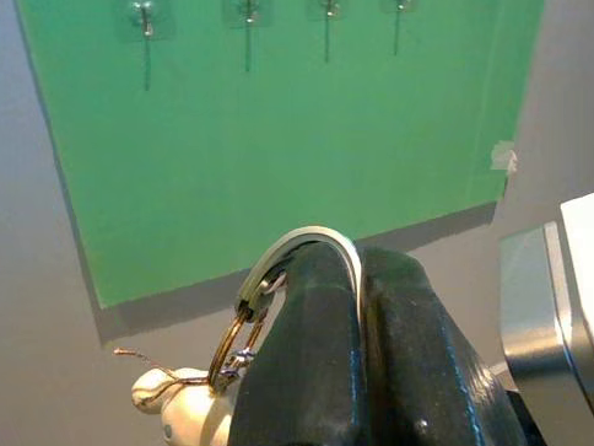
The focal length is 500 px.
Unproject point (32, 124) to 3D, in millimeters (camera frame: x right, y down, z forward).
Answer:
(-230, -85, 438)

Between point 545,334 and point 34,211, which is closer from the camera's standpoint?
point 545,334

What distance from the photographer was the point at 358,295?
0.276 feet

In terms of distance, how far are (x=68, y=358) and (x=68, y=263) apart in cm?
12.4

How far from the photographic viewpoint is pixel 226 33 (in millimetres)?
467

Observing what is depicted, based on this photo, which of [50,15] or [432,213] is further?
[432,213]

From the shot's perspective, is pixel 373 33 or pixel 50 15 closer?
pixel 50 15

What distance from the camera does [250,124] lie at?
0.518 m

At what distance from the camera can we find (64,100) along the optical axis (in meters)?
0.433

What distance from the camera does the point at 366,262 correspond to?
0.288ft

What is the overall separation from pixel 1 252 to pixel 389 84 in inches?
17.29

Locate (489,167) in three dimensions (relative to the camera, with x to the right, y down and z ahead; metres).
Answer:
(0.276, -0.078, 0.715)

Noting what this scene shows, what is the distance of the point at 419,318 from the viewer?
0.071m

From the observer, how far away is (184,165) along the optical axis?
507 millimetres

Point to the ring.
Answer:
(237, 324)

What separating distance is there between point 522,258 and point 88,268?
49.1cm

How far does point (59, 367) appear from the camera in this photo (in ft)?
1.849
